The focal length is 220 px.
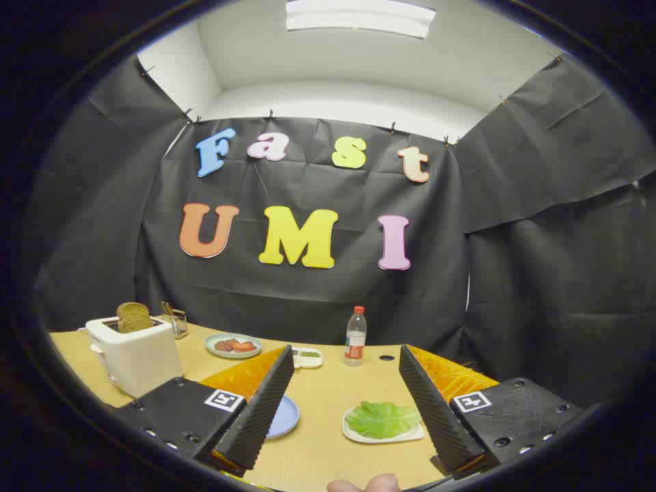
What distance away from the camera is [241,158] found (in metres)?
1.101

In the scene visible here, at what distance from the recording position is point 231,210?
3.455 ft

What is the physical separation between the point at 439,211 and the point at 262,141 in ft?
3.650

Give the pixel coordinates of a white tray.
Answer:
(348,432)

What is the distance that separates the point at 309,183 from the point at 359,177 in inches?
10.47

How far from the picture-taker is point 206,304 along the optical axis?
92.9 cm

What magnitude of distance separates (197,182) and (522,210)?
63.78 inches

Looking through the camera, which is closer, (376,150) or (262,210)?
(262,210)

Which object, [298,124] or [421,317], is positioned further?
[298,124]

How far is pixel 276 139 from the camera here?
3.722ft

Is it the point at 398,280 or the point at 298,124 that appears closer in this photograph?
the point at 398,280

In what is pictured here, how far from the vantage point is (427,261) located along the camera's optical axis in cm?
103.9

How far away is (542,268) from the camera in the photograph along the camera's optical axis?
50.8cm

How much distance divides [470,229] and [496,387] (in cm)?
117.7

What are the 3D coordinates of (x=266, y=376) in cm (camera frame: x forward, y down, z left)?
(9.6, 8.0, 3.7)

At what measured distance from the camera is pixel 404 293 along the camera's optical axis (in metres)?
1.028

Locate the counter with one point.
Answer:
(322,458)

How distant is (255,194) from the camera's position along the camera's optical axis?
1.078m

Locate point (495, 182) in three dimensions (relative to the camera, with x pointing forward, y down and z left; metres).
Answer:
(0.789, -0.362, -0.788)
